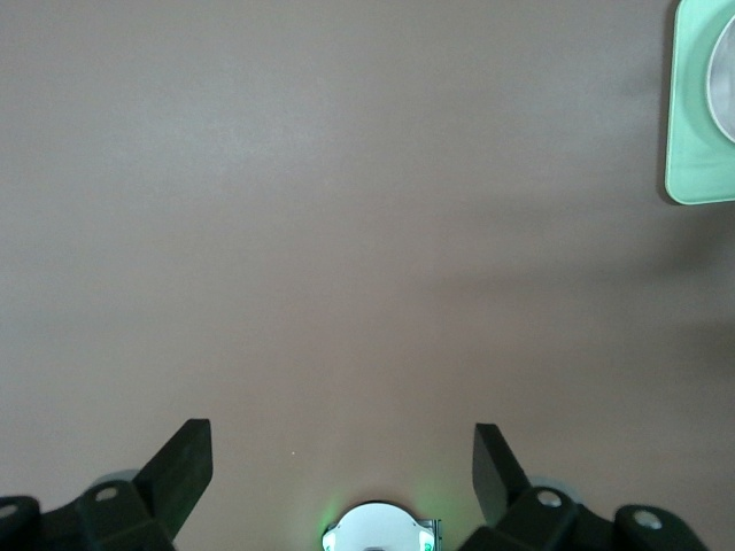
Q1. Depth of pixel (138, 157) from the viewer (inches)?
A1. 23.9 inches.

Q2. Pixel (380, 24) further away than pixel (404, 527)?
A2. No.

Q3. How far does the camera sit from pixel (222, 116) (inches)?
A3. 23.3 inches.

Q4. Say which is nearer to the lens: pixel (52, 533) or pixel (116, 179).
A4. Pixel (52, 533).

